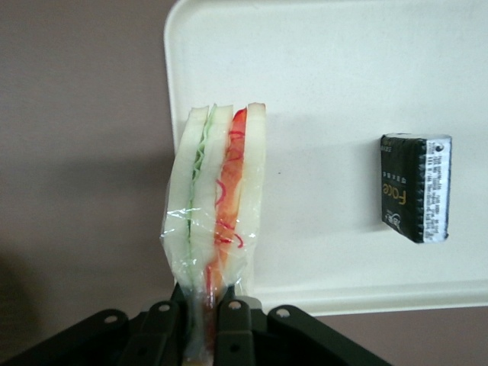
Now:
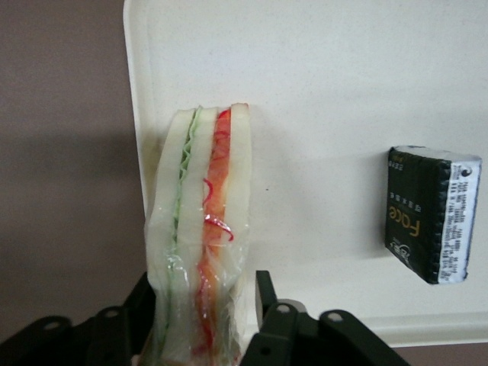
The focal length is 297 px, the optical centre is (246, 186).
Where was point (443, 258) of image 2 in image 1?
[426, 220]
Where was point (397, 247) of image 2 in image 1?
[390, 217]
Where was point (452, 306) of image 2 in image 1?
[445, 274]
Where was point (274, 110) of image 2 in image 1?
[284, 106]
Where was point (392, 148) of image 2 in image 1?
[383, 135]
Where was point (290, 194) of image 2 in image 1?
[298, 176]
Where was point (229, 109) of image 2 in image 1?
[245, 108]
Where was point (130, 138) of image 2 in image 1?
[166, 133]
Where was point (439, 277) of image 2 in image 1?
[424, 236]
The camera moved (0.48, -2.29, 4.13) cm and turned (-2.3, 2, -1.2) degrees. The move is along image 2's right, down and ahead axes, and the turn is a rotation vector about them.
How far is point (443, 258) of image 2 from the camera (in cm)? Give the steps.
In image 1: (426, 220)
Lens distortion: small
With the camera's turn undone = (426, 220) rotated by (2.3, -2, 1.2) degrees = (411, 211)
Shift in y = 211 - 258 = -47 px
Pixels from centre = 211 - 186 = 25 px
Depth = (focal length * move down - pixels from centre * move ahead) / shift = (297 * (-2.29) - 25 * 4.13) / (-47) = (-680.13 - 103.25) / (-47) = -783.38 / (-47) = 16.7 cm
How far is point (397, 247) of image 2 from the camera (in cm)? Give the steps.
In image 1: (390, 217)
Lens distortion: small
With the camera's turn undone = (390, 217) rotated by (2.3, -2, 1.2) degrees = (376, 207)
Shift in y = 207 - 247 = -40 px
Pixels from centre = 207 - 186 = 21 px
Depth = (focal length * move down - pixels from centre * move ahead) / shift = (297 * (-2.29) - 21 * 4.13) / (-40) = (-680.13 - 86.73) / (-40) = -766.86 / (-40) = 19.2 cm
